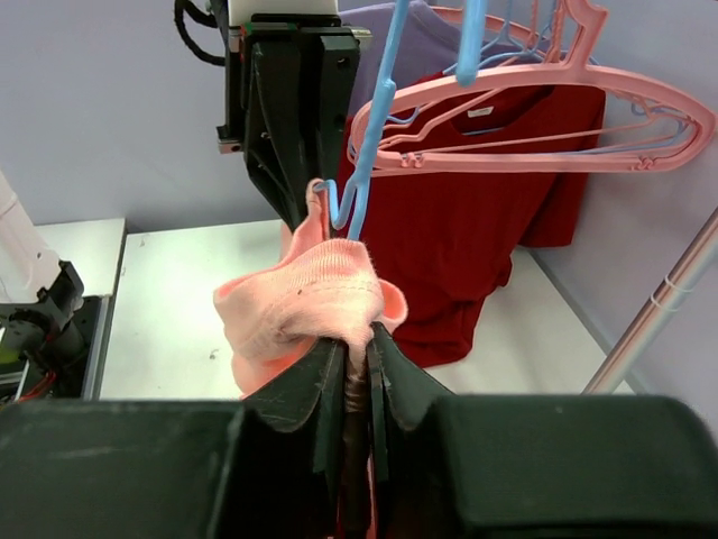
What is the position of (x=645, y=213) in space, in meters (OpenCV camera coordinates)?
(0.402, -0.074, 0.605)

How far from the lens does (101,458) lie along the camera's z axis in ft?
0.102

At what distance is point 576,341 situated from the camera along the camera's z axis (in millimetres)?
672

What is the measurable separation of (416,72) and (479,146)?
13.1 centimetres

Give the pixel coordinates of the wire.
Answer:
[376, 124]

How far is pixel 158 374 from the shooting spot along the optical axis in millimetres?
577

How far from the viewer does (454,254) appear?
65.6cm

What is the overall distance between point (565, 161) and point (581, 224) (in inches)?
10.48

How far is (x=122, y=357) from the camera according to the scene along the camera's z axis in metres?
0.589

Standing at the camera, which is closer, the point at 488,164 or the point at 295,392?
the point at 295,392

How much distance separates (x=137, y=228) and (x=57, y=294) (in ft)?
1.084

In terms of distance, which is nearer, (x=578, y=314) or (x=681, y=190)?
(x=681, y=190)

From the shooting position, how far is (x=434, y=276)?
2.102ft

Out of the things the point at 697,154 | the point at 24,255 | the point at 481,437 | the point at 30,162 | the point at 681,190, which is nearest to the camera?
the point at 481,437

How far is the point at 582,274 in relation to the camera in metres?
0.734

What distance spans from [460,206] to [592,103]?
220 mm

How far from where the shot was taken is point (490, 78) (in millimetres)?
408

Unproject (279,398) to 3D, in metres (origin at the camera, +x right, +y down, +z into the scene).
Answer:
(-0.014, 0.024, 0.083)
